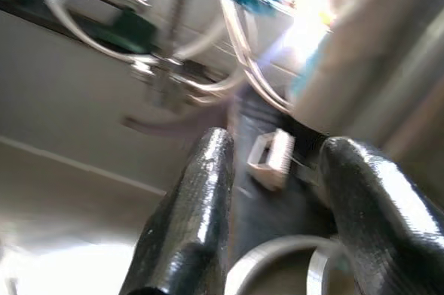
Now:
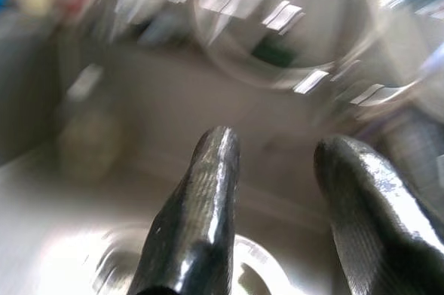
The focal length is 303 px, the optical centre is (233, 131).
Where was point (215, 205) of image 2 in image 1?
on the gripper
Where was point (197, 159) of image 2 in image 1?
on the gripper
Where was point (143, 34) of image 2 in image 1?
out of view
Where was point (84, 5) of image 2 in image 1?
out of view
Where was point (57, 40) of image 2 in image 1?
out of view
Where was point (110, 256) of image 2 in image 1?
out of view
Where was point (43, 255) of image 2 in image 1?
out of view
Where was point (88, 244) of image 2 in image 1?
out of view
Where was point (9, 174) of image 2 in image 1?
out of view
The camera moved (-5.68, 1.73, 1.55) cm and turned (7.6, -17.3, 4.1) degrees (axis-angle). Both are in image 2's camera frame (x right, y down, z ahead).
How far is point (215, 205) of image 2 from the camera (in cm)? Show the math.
Match in image 1: it moves with the camera, so can't triangulate
Estimated depth ≈ 6.0 cm
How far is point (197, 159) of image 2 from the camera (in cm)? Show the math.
Match in image 1: it moves with the camera, so can't triangulate
Estimated depth ≈ 7.5 cm
